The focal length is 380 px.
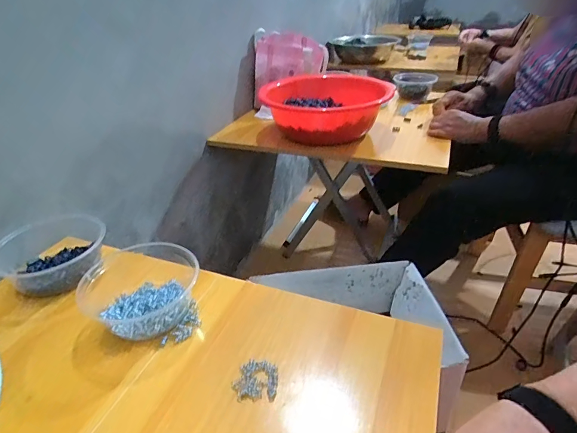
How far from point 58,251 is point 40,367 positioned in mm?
215

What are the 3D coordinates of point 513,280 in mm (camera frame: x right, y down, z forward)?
(606, 171, 1023)

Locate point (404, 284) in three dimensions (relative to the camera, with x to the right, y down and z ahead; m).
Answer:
(0.266, 0.156, 0.872)

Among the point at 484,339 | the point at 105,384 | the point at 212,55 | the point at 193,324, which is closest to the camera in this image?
the point at 105,384

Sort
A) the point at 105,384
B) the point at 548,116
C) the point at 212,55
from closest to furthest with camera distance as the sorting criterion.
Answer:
the point at 105,384 → the point at 548,116 → the point at 212,55

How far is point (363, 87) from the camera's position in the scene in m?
1.079

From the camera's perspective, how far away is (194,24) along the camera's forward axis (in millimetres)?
1115

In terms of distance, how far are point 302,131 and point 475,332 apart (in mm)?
715

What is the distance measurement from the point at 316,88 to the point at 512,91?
0.514m

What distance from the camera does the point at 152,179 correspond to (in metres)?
0.890

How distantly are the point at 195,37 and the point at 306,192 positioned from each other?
81.8 centimetres

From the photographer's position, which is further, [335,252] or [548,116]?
[335,252]

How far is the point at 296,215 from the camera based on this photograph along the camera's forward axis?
172.7 cm

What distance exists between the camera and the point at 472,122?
2.923ft

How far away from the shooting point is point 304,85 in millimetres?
1070

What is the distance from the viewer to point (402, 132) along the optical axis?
3.301 ft

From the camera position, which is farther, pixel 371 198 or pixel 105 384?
pixel 371 198

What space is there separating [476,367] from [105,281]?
2.922 ft

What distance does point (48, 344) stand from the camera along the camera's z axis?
45.5cm

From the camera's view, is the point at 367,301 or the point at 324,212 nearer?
the point at 367,301

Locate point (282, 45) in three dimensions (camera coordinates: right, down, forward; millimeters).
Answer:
(-18, -515, 1127)

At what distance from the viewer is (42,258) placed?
0.574 meters

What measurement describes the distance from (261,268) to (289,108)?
65.8 cm
